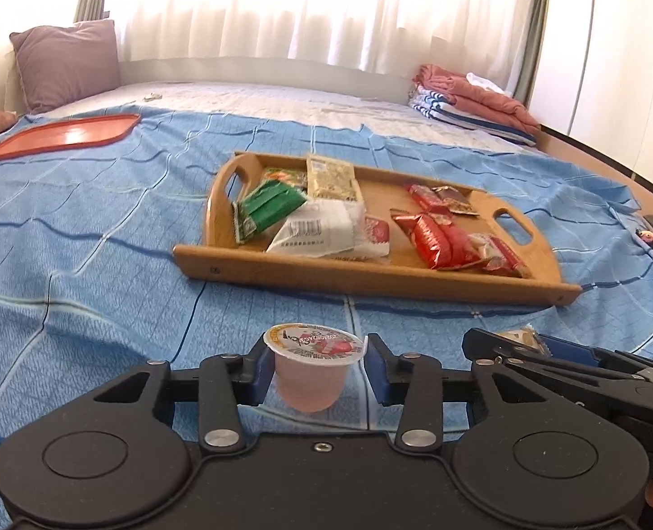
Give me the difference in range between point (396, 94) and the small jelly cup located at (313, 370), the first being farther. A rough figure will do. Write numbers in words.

One hundred forty-three centimetres.

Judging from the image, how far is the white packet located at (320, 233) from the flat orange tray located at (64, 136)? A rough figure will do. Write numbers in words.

Sixty-five centimetres.

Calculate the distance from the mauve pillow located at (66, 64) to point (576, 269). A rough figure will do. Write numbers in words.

One hundred sixty-eight centimetres.

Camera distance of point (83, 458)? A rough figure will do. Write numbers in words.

Four centimetres.

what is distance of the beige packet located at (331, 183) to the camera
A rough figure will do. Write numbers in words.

Thirty-eight centimetres.

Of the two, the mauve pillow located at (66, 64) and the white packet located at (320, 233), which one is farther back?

The mauve pillow.

